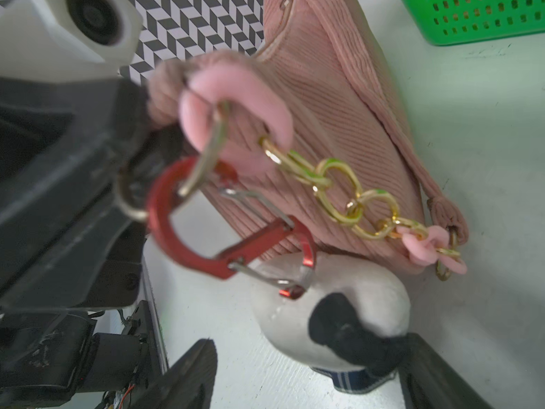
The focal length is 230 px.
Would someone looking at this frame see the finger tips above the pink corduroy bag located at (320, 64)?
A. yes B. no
B.
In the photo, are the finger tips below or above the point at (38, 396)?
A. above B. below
A.
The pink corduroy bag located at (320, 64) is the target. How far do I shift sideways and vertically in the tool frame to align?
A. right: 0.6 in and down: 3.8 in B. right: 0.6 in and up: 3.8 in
B.
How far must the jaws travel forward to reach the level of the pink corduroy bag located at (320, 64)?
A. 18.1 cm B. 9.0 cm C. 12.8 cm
B.
